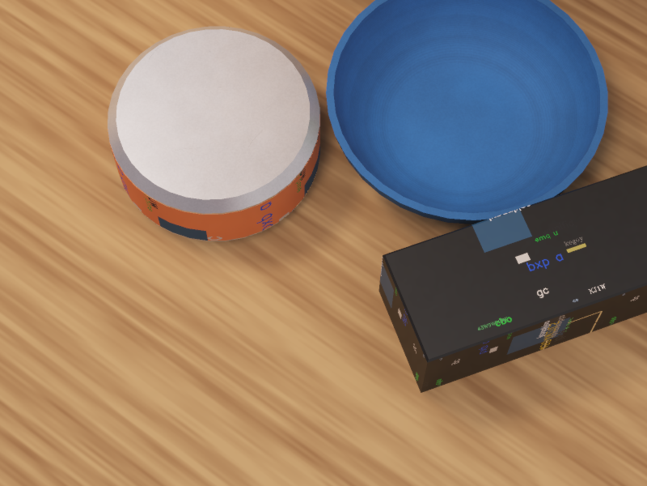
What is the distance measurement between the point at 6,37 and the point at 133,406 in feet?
0.587

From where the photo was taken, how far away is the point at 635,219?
1.729ft

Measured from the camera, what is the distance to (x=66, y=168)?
0.578 m

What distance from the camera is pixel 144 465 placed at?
52.7 cm

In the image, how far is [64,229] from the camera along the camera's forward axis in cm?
56.7

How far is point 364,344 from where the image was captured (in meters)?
0.547

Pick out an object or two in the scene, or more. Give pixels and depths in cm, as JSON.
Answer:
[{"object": "can", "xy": [215, 133], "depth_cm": 54.5}]

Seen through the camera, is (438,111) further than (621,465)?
Yes

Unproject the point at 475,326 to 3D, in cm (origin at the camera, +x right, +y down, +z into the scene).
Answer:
(5.6, 3.1, 51.0)

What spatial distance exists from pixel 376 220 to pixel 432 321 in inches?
2.83

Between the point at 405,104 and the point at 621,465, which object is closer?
the point at 621,465

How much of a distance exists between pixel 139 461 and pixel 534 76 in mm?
229

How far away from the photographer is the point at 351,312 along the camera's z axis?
55.3 centimetres

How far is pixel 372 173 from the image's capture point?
557 millimetres

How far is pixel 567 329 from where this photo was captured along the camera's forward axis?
1.745 ft

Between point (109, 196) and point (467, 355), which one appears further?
point (109, 196)

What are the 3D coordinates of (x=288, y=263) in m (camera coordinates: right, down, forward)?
(-0.014, 0.008, 0.561)

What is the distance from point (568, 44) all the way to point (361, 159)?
10.0cm
